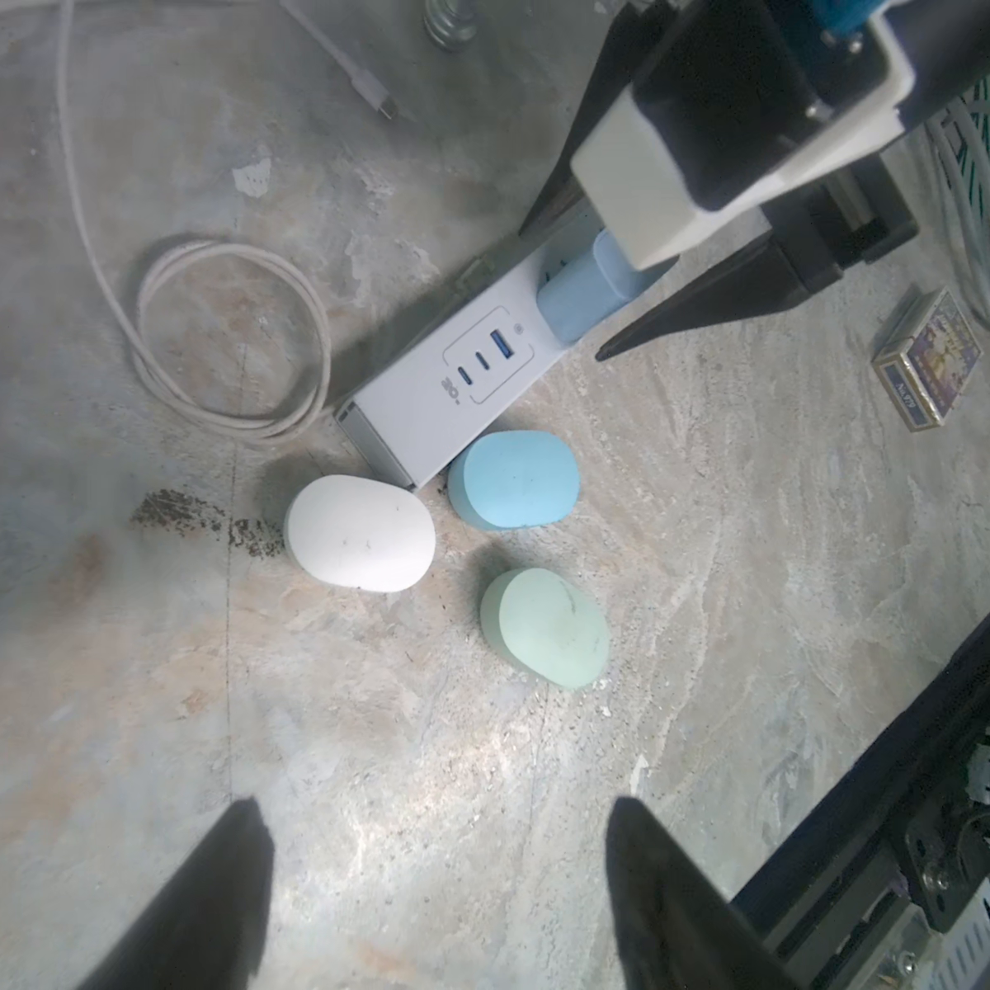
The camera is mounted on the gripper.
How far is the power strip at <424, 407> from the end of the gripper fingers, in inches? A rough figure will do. 6in
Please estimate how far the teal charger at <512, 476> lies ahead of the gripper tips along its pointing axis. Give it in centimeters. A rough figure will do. 16cm
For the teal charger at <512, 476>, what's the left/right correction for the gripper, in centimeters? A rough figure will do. right by 3cm
